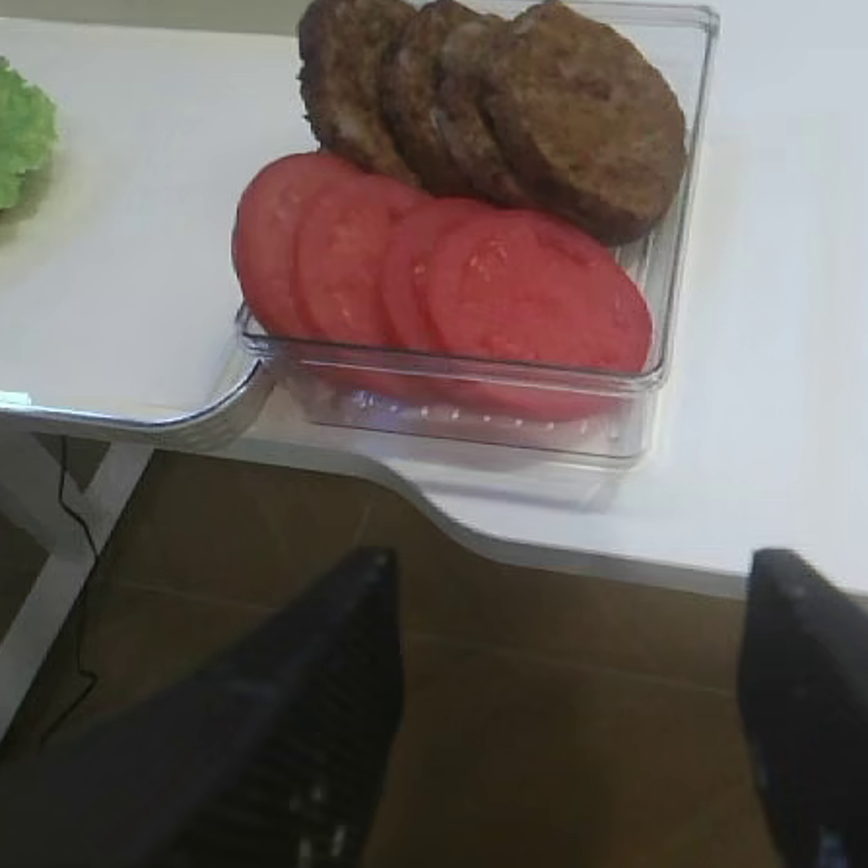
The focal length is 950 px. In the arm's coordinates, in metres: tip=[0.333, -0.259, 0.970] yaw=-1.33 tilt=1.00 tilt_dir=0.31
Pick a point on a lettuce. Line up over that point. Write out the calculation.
Lettuce: at (0, 121)
Going straight down, the gripper lands at: (627, 856)
Error right in the picture ≈ -0.244 m
Error up in the picture ≈ 0.276 m
Picture right, in the arm's axes = (cos(yaw), sin(yaw)) = (cos(-1.33), sin(-1.33)) = (0.238, -0.971)
Picture up, in the arm's axes = (-sin(yaw), cos(yaw)) = (0.971, 0.238)
Move = error right * picture right + error up * picture up = -0.244 * (0.238, -0.971) + 0.276 * (0.971, 0.238) = (0.210, 0.303) m
Target = tip + move = (0.333, -0.259) + (0.210, 0.303) = (0.543, 0.044) m
Distance to move = sqrt(0.210^2 + 0.303^2) = 0.369 m
Lined up to begin with (within 0.02 m)? 0.369 >= 0.02, so no
